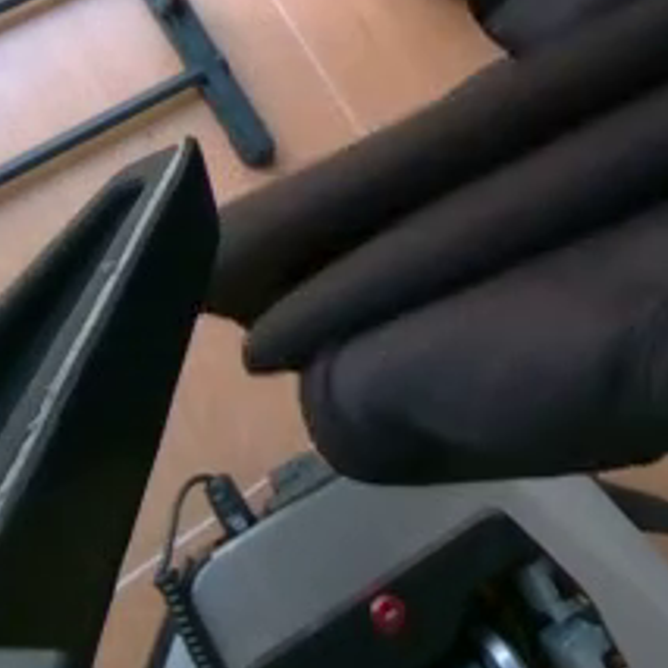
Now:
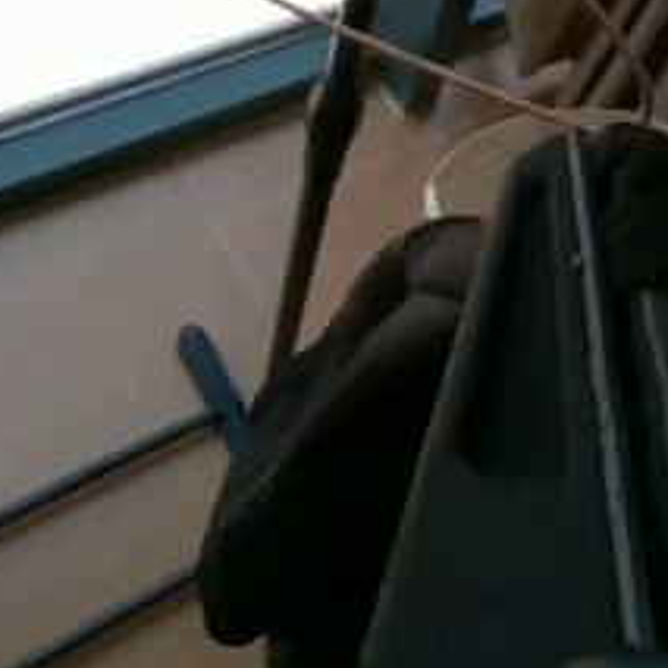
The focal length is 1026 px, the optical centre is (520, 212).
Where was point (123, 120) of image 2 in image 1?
out of view
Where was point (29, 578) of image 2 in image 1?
out of view
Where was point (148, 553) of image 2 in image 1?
[66, 95]
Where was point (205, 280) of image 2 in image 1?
out of view
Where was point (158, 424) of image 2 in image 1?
out of view
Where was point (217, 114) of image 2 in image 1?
out of view
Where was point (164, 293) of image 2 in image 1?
out of view
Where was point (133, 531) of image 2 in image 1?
[40, 76]
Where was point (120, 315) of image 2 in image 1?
out of view
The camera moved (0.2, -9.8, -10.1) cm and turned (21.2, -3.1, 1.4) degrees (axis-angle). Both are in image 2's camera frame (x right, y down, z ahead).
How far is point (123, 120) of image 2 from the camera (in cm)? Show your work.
In image 1: out of view, so can't triangulate
Estimated depth ≈ 140.7 cm
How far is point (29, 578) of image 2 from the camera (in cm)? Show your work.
In image 1: out of view, so can't triangulate
Estimated depth ≈ 108.9 cm
